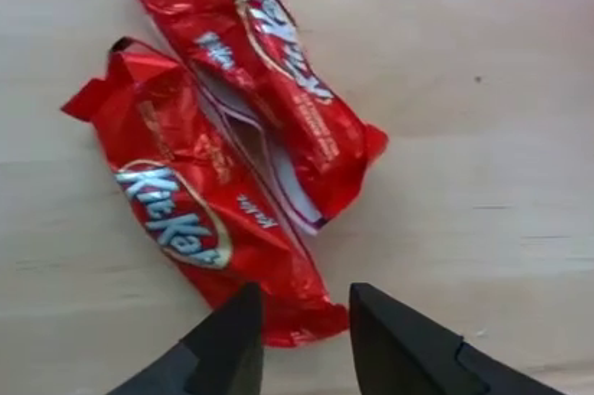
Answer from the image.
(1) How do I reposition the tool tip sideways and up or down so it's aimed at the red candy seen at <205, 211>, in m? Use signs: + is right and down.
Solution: [-0.025, -0.019]
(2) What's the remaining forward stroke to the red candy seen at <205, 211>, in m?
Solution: 0.011
